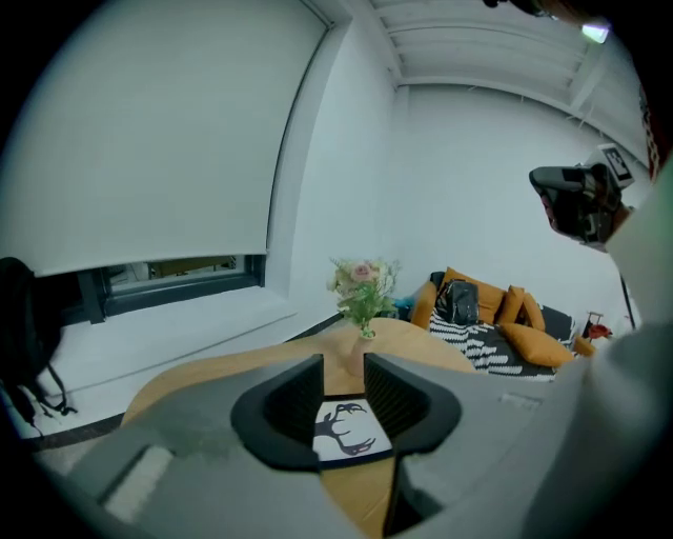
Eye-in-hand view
> Do you think the spot at (409, 268) or the spot at (453, 237) is closer to the camera?
The spot at (453, 237), it seems.
> How far off is the spot at (453, 237) from the spot at (325, 248)? A rough figure will do.
roughly 1135 mm
> what is distance of the spot at (417, 154) to the camera
A rough figure will do.
The depth is 1247 mm.
> How much larger is the depth of the spot at (278, 194) than that of the spot at (300, 153)? A rough figure will do.
About 108 mm further away.
> What's the straight distance from the spot at (474, 330) over to the spot at (300, 153)? A rough figure will do.
Looks like 1437 mm.
